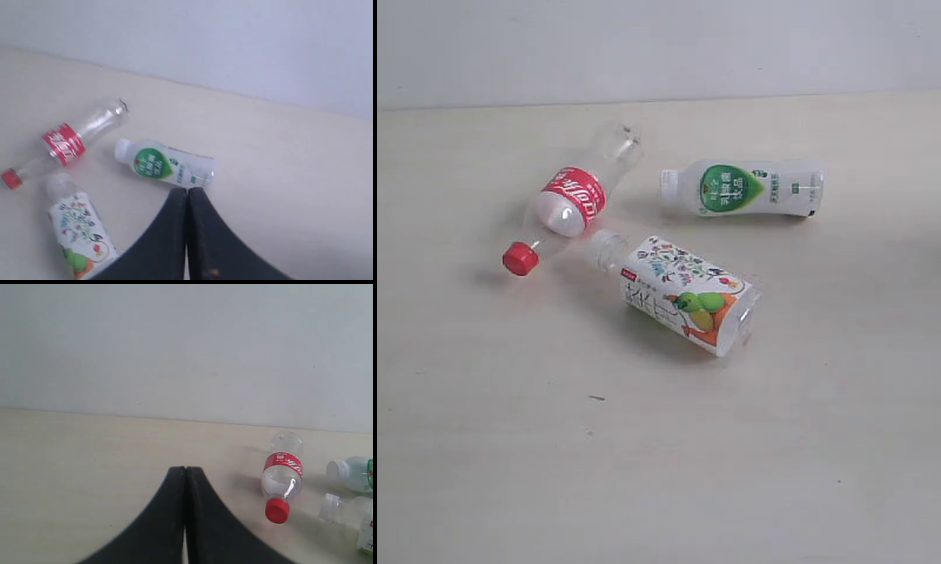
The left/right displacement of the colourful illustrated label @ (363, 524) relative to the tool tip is 26.6 cm to the right.
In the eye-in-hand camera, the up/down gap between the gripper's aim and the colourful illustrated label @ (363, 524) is 24.0 cm down.
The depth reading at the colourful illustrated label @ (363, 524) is 43.4 cm.
